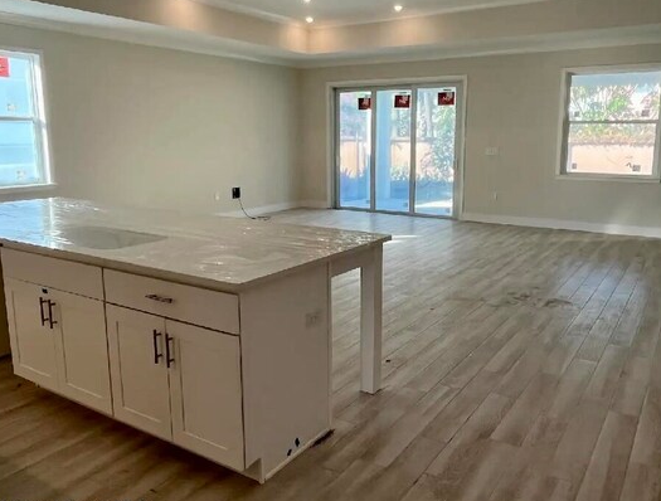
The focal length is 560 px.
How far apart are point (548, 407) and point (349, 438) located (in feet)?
3.40

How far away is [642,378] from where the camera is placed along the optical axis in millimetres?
3053

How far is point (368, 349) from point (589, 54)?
19.7ft

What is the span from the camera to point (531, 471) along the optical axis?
225 cm

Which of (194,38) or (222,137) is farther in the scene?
(222,137)

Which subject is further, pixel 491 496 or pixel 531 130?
pixel 531 130

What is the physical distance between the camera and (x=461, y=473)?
7.38 feet

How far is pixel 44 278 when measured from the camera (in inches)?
104

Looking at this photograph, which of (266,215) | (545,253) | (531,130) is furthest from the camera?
(266,215)

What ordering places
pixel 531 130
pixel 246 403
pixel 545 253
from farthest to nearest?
1. pixel 531 130
2. pixel 545 253
3. pixel 246 403

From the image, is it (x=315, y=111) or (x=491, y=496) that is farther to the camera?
(x=315, y=111)

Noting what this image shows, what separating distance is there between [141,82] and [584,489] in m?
6.66

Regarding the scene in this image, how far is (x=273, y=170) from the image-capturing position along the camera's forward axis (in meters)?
9.32

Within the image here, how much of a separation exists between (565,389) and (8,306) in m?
2.92

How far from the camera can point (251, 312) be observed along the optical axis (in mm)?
2033

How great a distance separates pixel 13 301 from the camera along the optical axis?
2856mm

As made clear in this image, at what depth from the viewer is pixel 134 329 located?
2325mm

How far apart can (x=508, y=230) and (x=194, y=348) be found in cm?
617

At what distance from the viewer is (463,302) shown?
4430mm

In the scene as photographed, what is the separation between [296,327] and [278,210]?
23.9 ft

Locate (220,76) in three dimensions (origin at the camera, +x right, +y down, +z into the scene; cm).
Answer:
(-158, -253, 805)

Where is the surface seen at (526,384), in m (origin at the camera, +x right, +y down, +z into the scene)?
(1.07, 0.73, 3.01)

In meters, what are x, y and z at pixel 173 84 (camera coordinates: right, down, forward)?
(-2.09, -2.20, 7.42)
